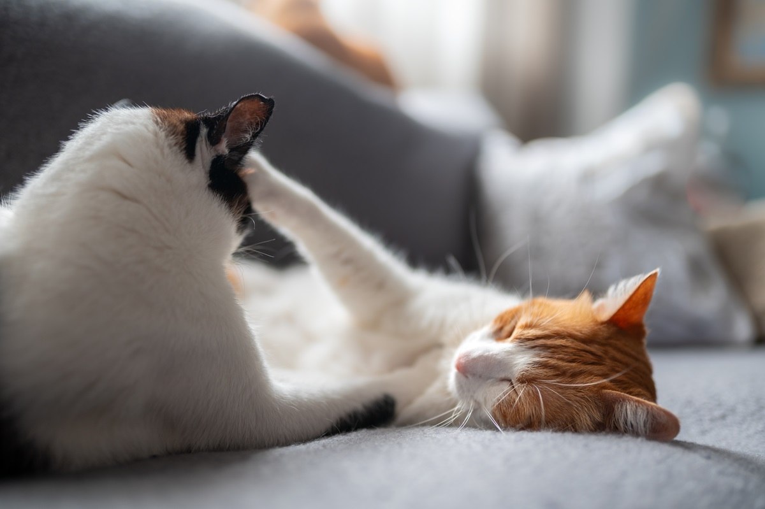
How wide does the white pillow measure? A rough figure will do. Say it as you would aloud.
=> Three hundred seventy millimetres.
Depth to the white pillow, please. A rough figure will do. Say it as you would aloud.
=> Eight hundred forty-three millimetres.
